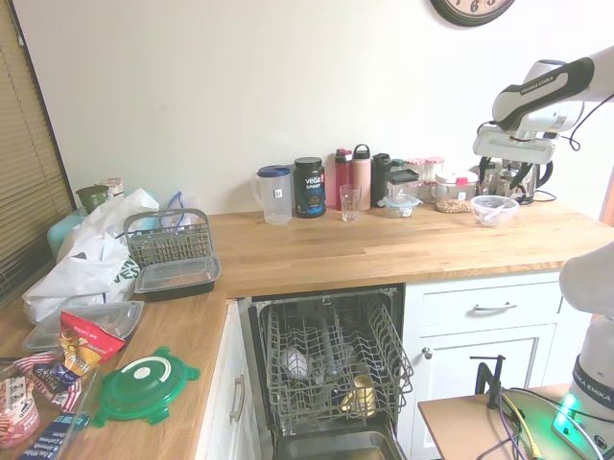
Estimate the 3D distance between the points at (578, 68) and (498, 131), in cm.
32.1
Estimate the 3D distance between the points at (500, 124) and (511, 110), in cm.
4.3
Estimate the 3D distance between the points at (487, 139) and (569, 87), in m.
0.319
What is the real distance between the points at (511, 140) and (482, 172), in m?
0.117
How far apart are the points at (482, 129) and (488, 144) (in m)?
0.042
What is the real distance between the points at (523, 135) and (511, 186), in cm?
18.1
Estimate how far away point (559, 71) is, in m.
0.697
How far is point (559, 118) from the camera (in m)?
0.815
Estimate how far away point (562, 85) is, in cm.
69.1
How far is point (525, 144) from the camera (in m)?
0.987
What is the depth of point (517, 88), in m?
0.802
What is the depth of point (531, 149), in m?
0.990
